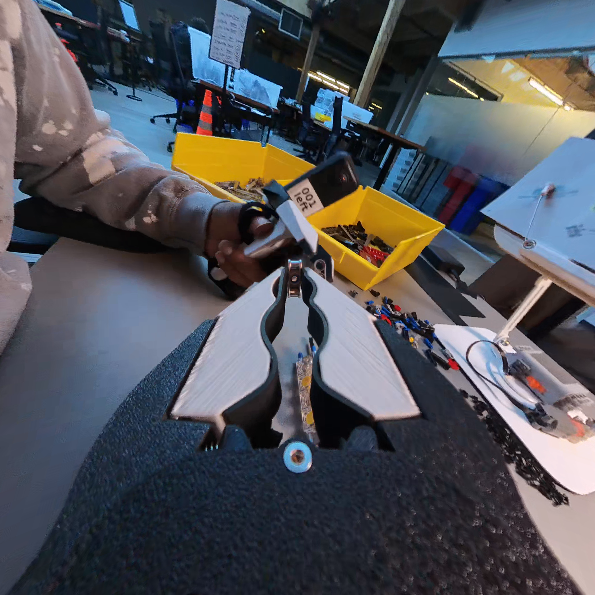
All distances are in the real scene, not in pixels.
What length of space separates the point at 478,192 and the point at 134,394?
5.48 metres

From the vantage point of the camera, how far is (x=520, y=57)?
3584mm

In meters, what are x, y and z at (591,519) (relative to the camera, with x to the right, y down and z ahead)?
(0.269, 0.203, 0.228)

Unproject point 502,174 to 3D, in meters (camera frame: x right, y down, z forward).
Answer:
(3.110, -1.867, 3.793)

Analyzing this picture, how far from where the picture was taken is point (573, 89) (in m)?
3.27

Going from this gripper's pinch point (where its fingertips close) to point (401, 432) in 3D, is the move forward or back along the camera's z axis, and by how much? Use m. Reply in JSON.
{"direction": "back", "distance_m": 0.092}

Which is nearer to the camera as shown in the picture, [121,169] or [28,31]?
[28,31]

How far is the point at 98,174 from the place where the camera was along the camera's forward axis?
282 millimetres

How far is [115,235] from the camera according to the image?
30.6 cm

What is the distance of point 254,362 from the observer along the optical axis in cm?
7.9

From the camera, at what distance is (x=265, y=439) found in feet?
0.63

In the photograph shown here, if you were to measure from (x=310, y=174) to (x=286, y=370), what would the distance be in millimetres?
217

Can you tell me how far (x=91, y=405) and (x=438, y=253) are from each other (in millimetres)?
708

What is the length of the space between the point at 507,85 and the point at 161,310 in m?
5.97

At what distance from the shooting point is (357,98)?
4.76 meters

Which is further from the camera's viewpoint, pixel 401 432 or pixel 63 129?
pixel 63 129

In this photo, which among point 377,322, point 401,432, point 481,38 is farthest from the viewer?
point 481,38

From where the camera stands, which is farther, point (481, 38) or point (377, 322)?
point (481, 38)

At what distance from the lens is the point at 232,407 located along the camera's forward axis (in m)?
0.07

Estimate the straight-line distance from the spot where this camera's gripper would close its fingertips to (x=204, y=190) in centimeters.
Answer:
23.4

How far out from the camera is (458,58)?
14.381ft

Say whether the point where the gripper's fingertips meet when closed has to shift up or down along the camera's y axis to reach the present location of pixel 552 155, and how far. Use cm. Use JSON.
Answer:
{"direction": "up", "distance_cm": 17.5}

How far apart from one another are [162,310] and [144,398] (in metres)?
0.21

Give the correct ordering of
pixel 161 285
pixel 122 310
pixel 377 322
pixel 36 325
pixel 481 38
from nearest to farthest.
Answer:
pixel 377 322, pixel 36 325, pixel 122 310, pixel 161 285, pixel 481 38

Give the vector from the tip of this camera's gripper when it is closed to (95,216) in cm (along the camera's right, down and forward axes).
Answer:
(-24.6, -8.4, 15.2)

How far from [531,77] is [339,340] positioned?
5871mm

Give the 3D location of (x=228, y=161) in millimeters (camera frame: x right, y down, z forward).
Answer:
(-155, -306, 564)
